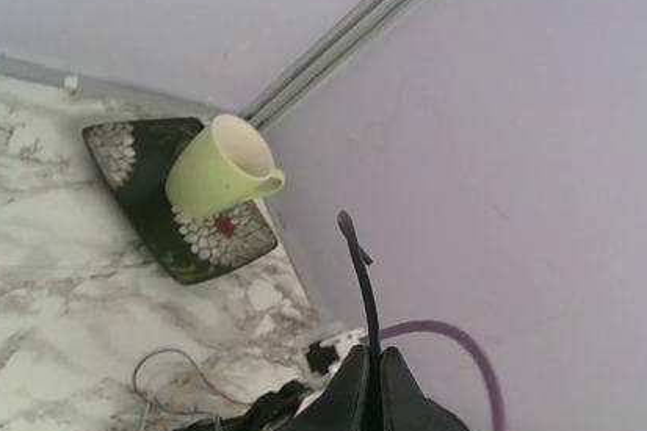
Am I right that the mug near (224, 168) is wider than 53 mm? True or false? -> True
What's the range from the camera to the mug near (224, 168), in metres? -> Approx. 0.621 m
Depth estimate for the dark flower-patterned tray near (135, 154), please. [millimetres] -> Approx. 666 mm
